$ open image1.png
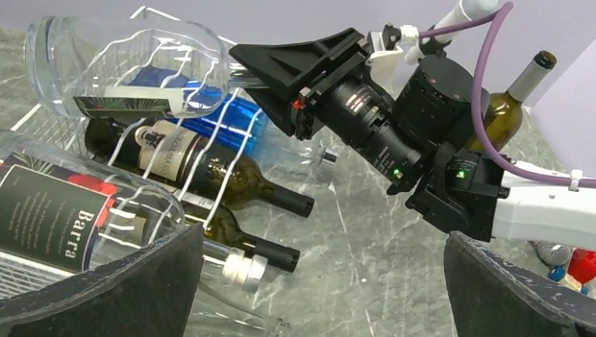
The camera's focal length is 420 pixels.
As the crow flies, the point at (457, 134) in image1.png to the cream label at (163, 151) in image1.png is 350 mm.
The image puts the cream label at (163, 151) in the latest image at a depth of 527 mm.
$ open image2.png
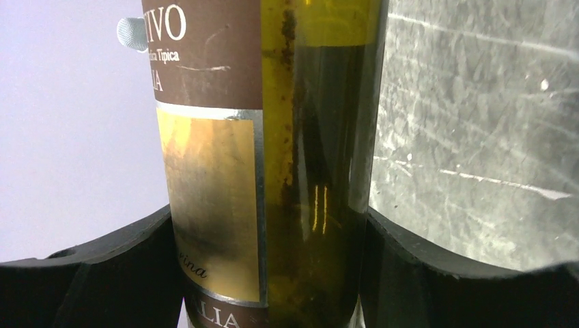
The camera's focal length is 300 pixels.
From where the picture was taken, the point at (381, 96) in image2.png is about 393 mm away.
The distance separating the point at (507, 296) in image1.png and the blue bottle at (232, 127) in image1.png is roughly 516 mm.
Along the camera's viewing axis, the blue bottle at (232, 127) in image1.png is 584 mm out.
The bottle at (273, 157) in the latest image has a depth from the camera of 73 mm.
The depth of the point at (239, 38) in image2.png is 64 mm.
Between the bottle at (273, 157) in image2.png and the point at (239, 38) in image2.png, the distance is 28 mm.
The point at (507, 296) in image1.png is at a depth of 95 mm.
